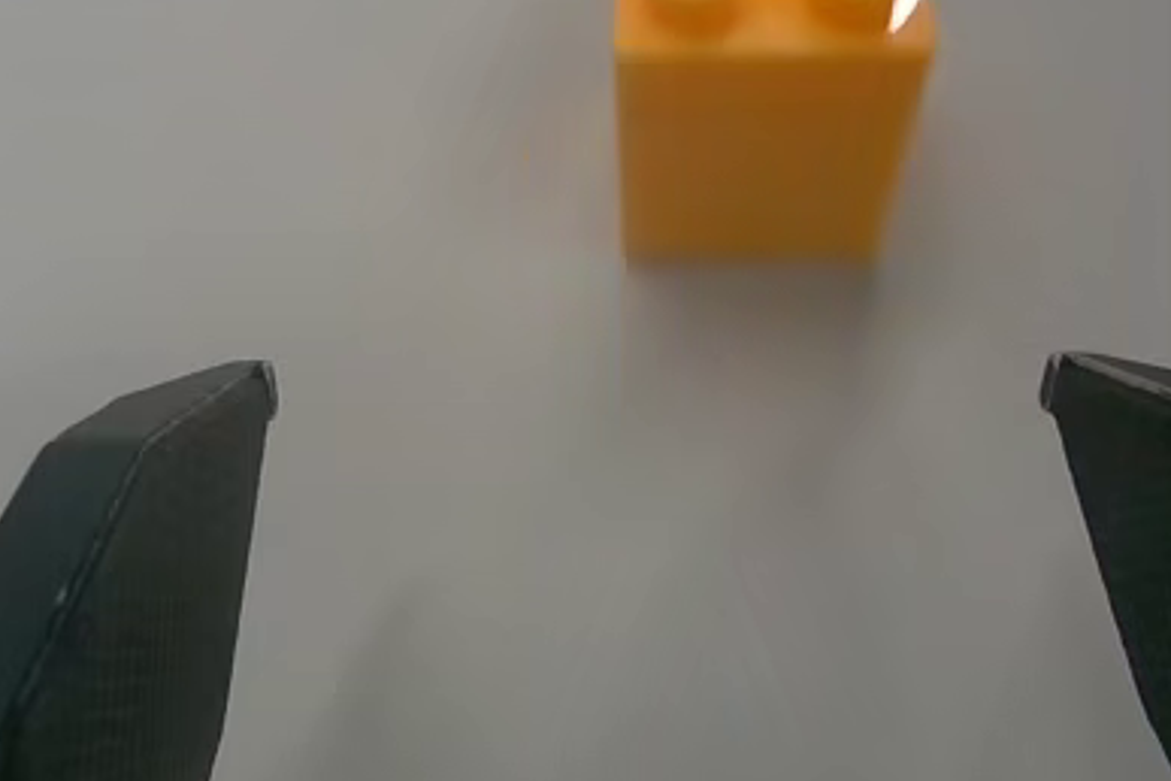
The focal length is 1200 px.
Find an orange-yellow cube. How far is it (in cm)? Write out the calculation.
Position in the image: (776, 10)
Endpoints: (615, 39), (933, 39)
Size in the image = 933 - 615 = 318 px
Real size: about 3.2 cm
Distance = focal length * real size / size in the image = 1200 * 3.2 / 318 = 12.1 cm
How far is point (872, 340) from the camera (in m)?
0.143
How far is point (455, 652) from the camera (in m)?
0.124
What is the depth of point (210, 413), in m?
0.086
